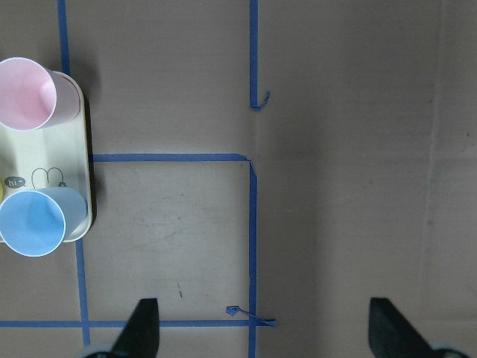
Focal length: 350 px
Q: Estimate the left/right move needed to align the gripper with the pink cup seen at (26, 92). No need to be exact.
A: It's 28 centimetres to the left.
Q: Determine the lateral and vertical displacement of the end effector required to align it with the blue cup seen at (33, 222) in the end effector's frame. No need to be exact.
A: Move the gripper 28 centimetres to the left and 3 centimetres down.
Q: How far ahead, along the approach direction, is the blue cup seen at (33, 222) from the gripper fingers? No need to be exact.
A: 27 centimetres more.
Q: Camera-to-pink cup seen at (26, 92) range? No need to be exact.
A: Maybe 42 centimetres.
